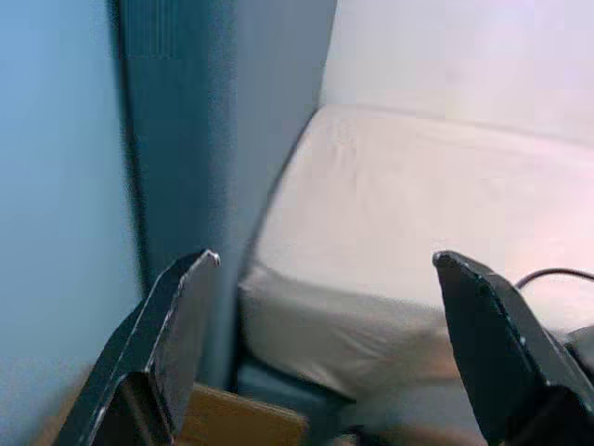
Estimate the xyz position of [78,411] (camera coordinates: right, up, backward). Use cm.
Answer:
(-3.5, -3.0, -6.0)

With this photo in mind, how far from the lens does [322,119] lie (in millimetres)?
927

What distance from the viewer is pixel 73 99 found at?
0.254 metres

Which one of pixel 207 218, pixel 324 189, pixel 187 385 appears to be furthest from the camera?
pixel 324 189

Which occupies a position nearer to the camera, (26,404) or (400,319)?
(26,404)

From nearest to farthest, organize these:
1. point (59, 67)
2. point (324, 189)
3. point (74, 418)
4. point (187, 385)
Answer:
point (74, 418) < point (187, 385) < point (59, 67) < point (324, 189)

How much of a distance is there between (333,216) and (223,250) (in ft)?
0.793

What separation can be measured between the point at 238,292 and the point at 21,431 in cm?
23.7

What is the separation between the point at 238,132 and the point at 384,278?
0.249 metres

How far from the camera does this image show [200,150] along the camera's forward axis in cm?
30.6

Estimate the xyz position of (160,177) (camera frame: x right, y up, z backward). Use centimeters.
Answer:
(-12.0, 4.0, -32.6)

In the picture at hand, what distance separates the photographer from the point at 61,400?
306mm

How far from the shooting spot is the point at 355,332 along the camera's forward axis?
442 mm

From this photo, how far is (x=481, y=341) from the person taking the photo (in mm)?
81

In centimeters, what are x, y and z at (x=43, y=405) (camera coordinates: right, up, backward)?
(-19.5, -13.9, -28.6)

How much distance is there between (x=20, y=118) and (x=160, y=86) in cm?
9.9

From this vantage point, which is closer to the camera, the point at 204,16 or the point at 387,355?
the point at 204,16

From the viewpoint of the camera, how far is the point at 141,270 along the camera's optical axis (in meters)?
0.389

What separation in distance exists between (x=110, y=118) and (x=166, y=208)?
88 millimetres

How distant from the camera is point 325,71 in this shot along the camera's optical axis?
1071 millimetres

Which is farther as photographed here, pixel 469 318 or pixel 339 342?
pixel 339 342

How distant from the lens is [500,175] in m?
0.771

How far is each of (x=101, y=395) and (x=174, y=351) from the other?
16 mm
